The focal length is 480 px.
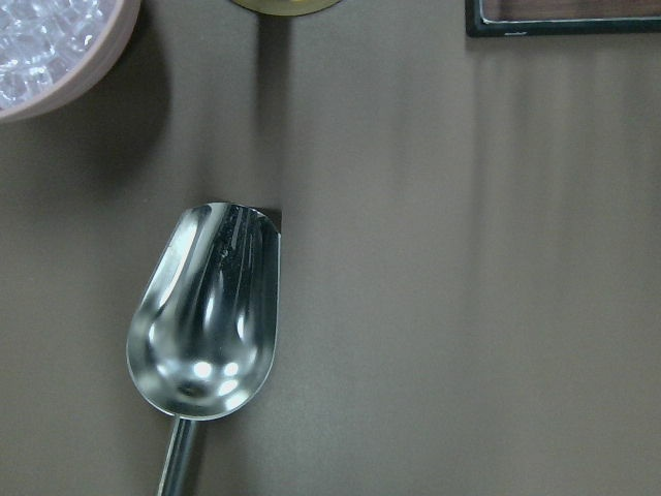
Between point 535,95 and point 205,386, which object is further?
point 535,95

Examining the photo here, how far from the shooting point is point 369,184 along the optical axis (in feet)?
1.16

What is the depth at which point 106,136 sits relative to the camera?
1.108 feet

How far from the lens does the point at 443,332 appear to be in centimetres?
36.8

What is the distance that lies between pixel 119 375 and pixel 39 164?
0.16m

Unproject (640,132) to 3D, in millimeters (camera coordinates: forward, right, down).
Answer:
(365, 237, -87)

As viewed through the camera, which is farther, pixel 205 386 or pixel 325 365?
pixel 325 365

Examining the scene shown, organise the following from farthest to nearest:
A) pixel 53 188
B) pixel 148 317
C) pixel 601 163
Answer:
pixel 601 163
pixel 53 188
pixel 148 317

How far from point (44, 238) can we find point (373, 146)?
0.805 ft

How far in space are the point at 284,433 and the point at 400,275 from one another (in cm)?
15.0

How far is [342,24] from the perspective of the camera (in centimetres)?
34.3

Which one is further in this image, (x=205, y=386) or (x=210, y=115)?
(x=210, y=115)

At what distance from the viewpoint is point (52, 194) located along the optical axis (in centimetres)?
33.8

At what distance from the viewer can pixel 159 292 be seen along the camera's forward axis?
319 mm

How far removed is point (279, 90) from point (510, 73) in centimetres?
17.2

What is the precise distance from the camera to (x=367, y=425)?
36.9cm

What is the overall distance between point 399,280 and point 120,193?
8.39 inches

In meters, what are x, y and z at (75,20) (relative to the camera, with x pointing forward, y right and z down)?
(0.279, -0.150, -0.133)

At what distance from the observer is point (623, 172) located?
0.37 metres

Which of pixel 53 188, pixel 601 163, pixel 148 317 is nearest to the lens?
pixel 148 317

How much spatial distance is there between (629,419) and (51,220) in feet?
1.54

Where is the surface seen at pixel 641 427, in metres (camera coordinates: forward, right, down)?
(0.386, 0.252, 0.147)

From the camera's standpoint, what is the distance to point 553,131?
361mm
